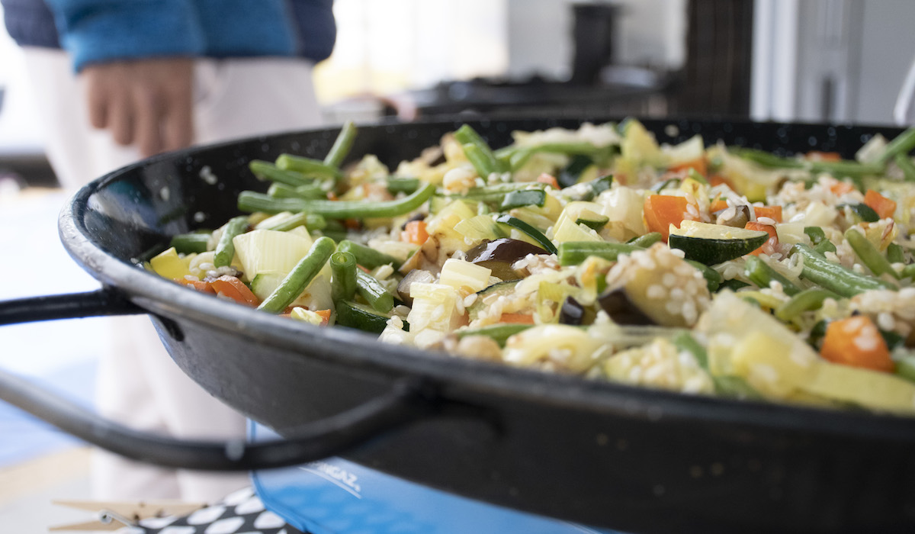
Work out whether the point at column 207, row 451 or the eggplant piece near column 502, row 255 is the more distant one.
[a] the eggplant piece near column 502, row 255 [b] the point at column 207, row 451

[a] the eggplant piece near column 502, row 255

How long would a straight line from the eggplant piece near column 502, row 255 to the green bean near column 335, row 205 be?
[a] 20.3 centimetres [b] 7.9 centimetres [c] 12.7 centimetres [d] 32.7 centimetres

[c] 12.7 centimetres

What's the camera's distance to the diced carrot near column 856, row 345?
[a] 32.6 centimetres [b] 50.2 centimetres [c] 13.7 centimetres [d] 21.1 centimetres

[a] 32.6 centimetres

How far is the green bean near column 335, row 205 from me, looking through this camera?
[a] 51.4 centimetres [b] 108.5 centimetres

[a] 51.4 centimetres

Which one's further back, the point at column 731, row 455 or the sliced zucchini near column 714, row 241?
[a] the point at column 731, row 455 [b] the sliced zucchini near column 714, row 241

[b] the sliced zucchini near column 714, row 241

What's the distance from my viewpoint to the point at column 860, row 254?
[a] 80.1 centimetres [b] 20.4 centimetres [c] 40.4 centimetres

[c] 40.4 centimetres

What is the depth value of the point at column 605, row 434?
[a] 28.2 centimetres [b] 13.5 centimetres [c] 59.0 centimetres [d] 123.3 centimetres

[a] 28.2 centimetres

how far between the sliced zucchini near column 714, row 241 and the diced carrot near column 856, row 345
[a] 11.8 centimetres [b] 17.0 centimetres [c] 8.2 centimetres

[c] 8.2 centimetres

